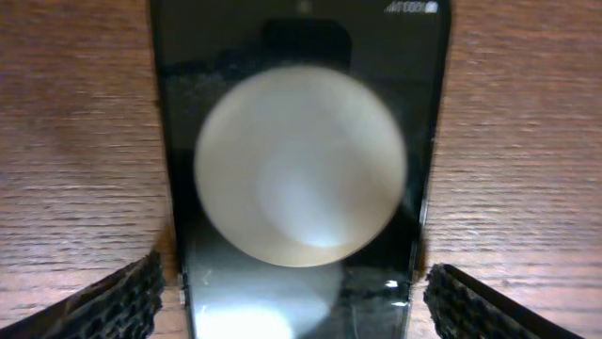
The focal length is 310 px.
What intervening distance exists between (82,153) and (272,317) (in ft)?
0.254

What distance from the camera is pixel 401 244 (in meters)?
0.098

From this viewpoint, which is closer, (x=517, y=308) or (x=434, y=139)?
(x=517, y=308)

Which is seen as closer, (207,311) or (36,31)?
(36,31)

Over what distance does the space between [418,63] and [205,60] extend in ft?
0.186

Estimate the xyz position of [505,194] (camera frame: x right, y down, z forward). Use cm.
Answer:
(6.4, 0.8, 9.5)

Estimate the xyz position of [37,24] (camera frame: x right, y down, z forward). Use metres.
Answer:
(-0.066, -0.036, 0.076)

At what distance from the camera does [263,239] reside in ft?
0.309

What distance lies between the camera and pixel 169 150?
0.086m

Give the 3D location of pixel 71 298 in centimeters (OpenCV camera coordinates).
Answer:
(-5.1, 2.9, 6.7)

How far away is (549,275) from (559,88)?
0.210 ft

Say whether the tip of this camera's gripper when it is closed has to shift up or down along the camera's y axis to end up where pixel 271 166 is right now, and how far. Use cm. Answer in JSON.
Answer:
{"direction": "up", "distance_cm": 3.5}

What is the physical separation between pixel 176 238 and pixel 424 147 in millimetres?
80

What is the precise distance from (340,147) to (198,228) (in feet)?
0.162

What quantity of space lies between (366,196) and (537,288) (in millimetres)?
73

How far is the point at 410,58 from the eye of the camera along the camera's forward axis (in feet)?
0.268

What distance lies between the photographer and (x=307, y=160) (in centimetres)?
8.8

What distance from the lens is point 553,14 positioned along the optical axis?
0.081 metres

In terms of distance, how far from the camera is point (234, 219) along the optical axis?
0.092 meters

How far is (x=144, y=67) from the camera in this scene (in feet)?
0.261

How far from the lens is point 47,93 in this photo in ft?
0.264

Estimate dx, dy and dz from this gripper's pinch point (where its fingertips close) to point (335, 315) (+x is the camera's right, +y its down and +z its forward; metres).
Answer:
(0.013, 0.016, 0.009)

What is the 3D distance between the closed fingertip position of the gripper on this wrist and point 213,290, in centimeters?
2.9

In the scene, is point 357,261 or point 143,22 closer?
point 143,22

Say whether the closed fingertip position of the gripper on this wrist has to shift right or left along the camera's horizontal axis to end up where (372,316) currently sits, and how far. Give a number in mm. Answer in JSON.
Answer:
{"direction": "right", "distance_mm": 26}
